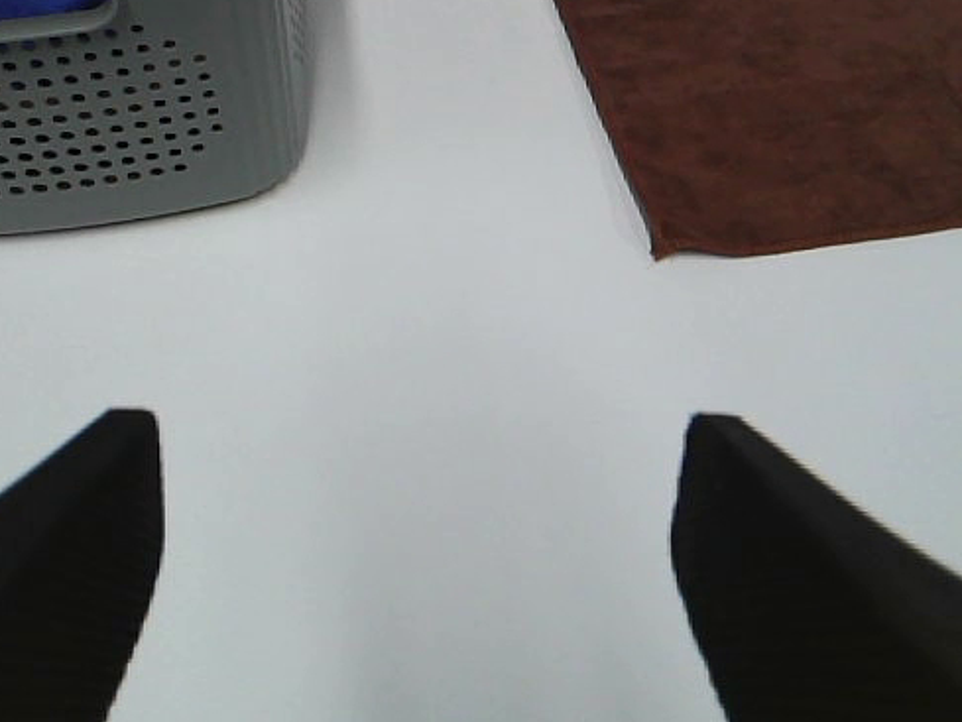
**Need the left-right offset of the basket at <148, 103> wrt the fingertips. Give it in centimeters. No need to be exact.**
Roughly 11 centimeters to the left for the basket at <148, 103>.

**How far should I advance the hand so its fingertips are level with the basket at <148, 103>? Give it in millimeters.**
I'd say 298 millimeters.

